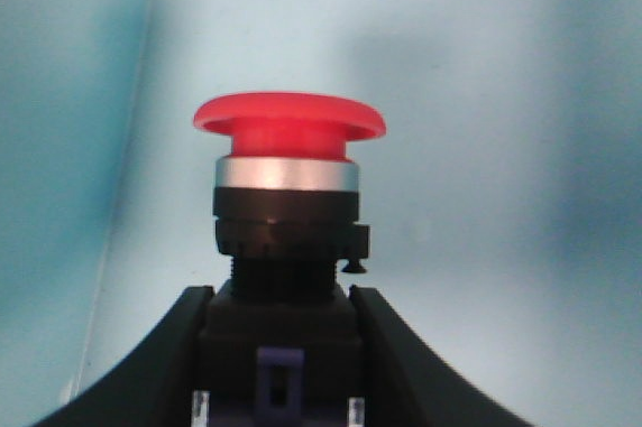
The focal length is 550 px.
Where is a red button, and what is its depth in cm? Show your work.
Pixel: (268, 123)
Endpoints: (194, 120), (385, 129)
Apparent span = sqrt((385 - 194)^2 + (129 - 120)^2) = 191 px
Physical span ≈ 4.1 cm
Distance from the camera = focal length * physical span / apparent span = 550 * 4.1 / 191 = 11.8 cm
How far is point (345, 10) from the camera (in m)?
0.215
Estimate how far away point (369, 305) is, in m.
0.110
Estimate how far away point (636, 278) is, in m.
0.198
